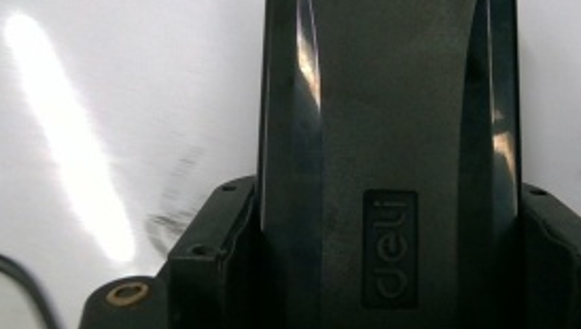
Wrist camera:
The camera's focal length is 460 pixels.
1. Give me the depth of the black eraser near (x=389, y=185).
7.3 centimeters.
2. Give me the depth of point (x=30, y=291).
11.1 centimeters.
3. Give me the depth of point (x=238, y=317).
6.8 centimeters.
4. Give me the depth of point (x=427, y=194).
7.2 centimeters.
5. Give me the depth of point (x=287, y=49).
7.9 centimeters.
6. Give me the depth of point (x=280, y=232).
7.4 centimeters.
